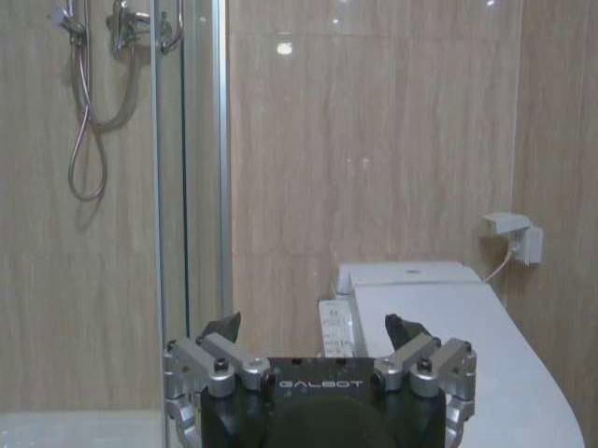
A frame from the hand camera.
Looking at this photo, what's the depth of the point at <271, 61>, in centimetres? 106.7 cm
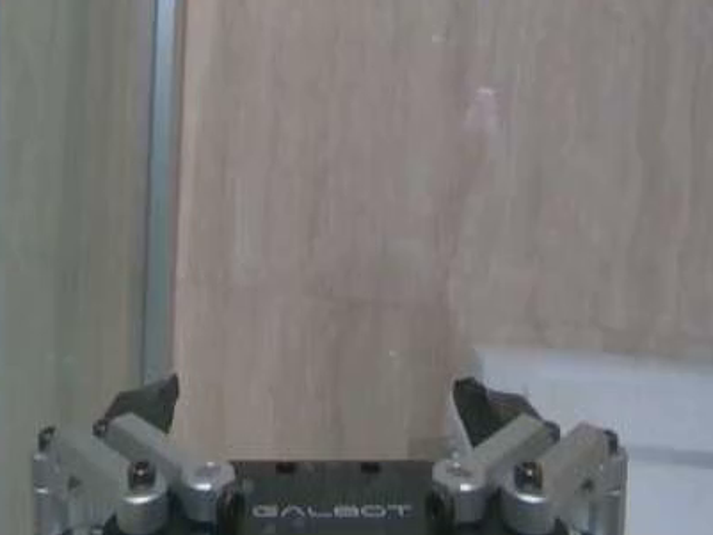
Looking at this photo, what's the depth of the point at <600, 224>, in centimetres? 76.2 cm
